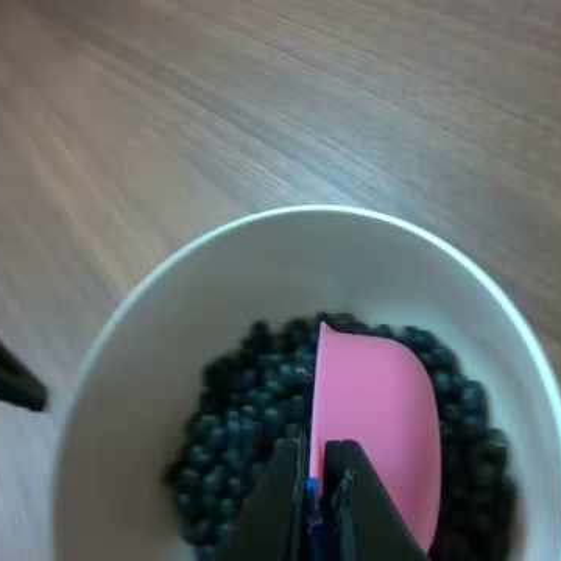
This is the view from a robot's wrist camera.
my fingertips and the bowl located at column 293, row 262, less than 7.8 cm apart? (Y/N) N.
